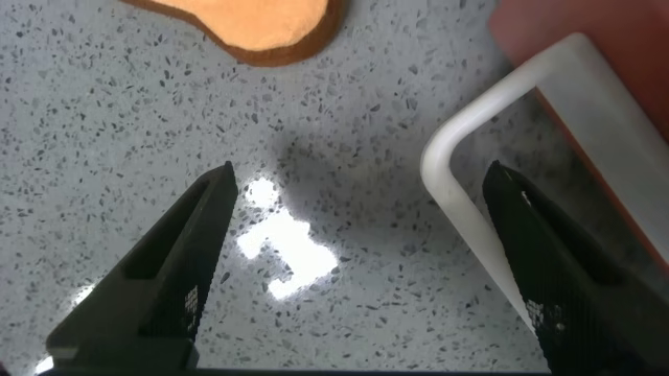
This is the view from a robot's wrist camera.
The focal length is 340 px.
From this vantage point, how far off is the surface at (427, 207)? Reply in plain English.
0.152 metres or so.
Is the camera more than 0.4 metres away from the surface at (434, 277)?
no
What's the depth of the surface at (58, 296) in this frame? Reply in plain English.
Its depth is about 0.188 metres.
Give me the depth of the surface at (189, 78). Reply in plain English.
Maybe 0.158 metres.
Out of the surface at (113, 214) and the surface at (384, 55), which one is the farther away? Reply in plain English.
The surface at (113, 214) is further away.
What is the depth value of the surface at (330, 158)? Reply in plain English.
0.155 metres, roughly.
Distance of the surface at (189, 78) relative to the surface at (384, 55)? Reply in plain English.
About 0.090 metres, straight-line.
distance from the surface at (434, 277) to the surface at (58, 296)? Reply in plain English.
About 0.204 metres.
